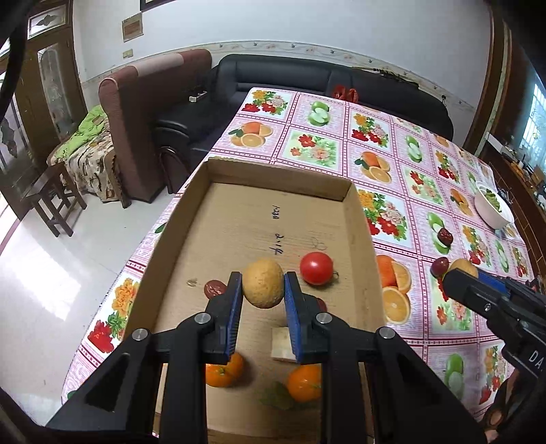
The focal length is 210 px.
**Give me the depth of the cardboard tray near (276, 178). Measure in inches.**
10.9 in

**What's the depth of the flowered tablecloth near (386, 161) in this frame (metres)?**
0.366 m

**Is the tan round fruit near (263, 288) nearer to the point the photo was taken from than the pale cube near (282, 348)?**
yes

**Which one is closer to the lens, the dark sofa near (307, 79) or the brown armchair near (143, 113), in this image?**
the brown armchair

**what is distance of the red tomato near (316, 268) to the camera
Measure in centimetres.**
18.5 cm

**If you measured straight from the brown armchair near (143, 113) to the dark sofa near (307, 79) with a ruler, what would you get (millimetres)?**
1057 mm

